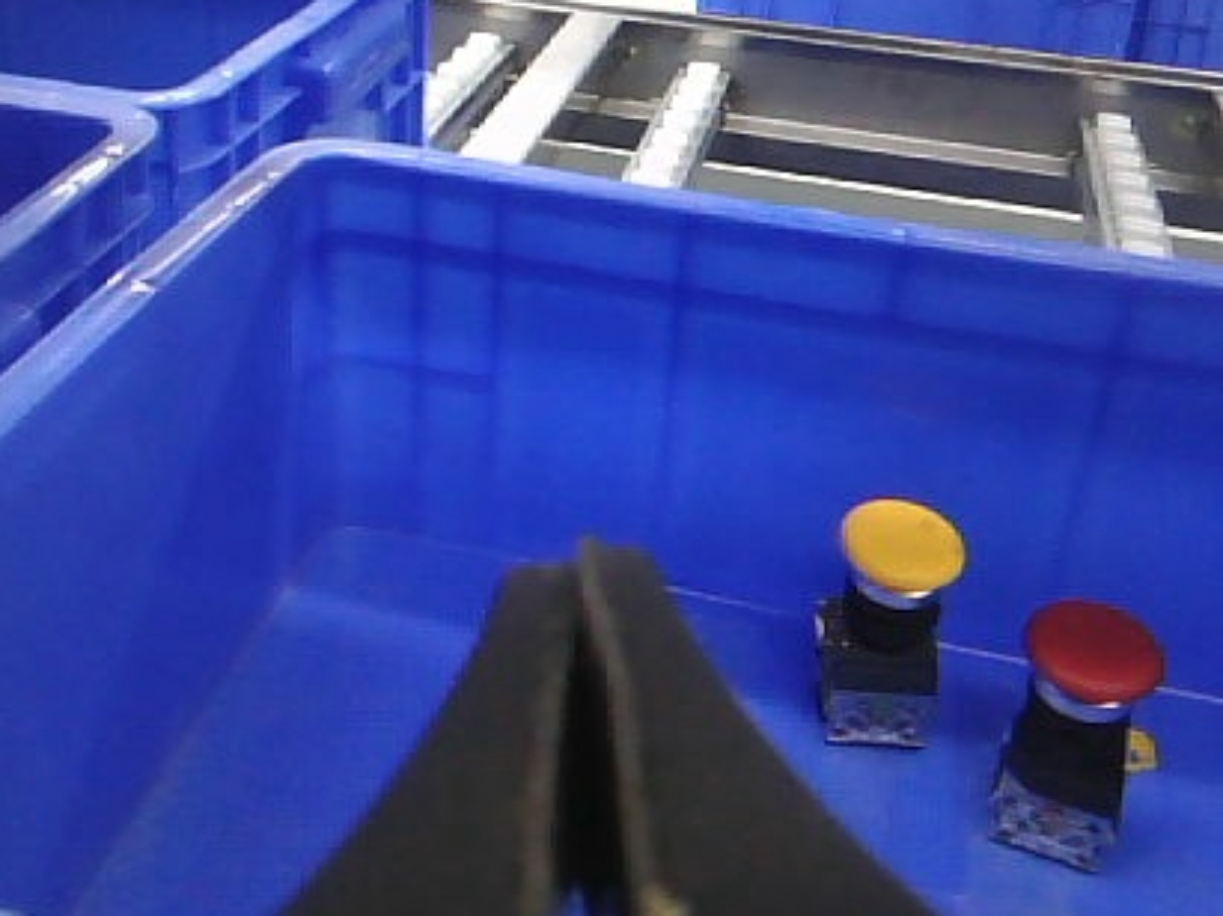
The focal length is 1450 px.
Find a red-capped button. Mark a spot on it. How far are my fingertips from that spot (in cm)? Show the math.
Where the fingertips would meet: at (580, 664), depth ~ 11.7 cm
Red-capped button: at (1081, 730), depth ~ 39.3 cm
Ahead = object depth - fingertip depth = 39.3 - 11.7 = 27.6 cm
Right of the fingertips ~ 13.6 cm
Down from the fingertips ~ 9.2 cm
Distance = sqrt(ahead**2 + right**2 + down**2) = sqrt(27.6**2 + 13.6**2 + 9.2**2) = 32.1 cm
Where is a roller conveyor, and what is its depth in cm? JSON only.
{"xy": [917, 135], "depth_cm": 98.0}
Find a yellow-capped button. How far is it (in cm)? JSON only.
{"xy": [894, 617], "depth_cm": 42.8}
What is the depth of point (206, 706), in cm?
45.6
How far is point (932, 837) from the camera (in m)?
0.425
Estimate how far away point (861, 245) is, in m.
0.434
